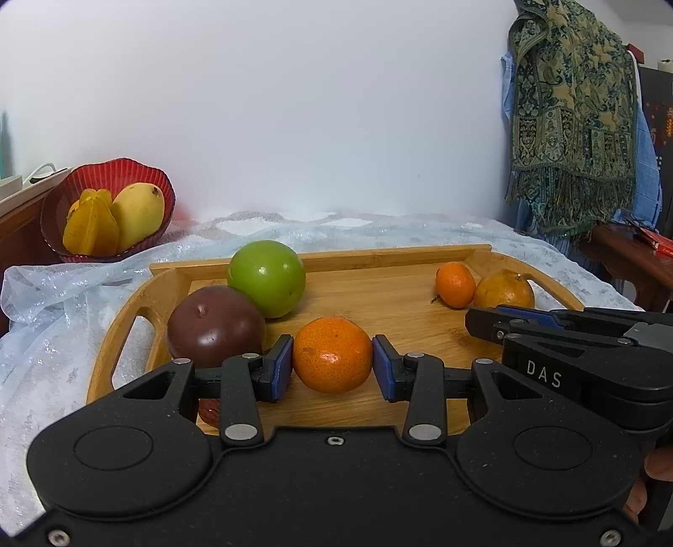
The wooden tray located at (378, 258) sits 32.1 cm from the camera.
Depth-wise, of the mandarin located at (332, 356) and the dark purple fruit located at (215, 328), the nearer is the mandarin.
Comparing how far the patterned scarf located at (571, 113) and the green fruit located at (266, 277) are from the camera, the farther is the patterned scarf.
